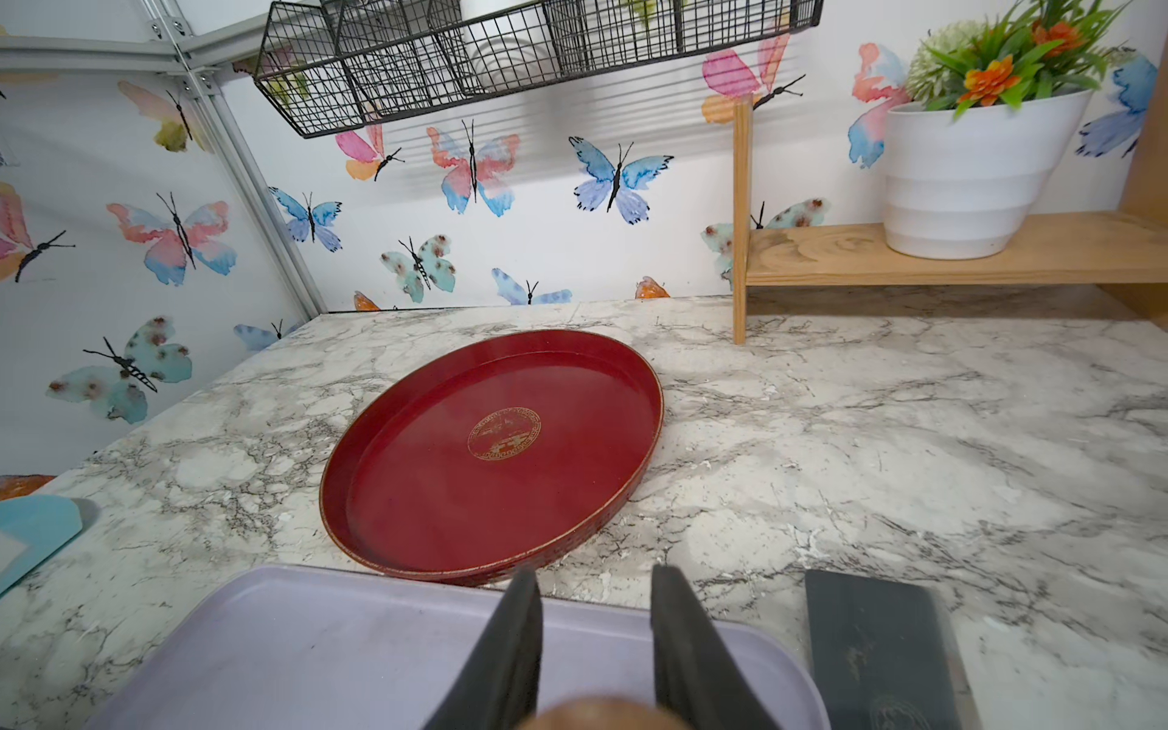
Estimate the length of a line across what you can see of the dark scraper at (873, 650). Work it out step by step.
Real size ≈ 6.5 cm
Edge pixels: (810, 655), (949, 645)
Size in pixels = √((949 - 810)² + (655 - 645)²) = 139 px
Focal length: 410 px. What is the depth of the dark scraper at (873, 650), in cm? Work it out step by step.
Distance from the camera = focal length × real size / size in pixels = 410 × 6.5 / 139 = 19.2 cm
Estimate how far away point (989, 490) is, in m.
0.266
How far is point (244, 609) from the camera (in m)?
0.279
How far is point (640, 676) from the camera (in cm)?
21.0
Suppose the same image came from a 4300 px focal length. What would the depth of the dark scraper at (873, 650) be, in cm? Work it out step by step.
Distance from the camera = focal length × real size / size in pixels = 4300 × 6.5 / 139 = 201.1 cm
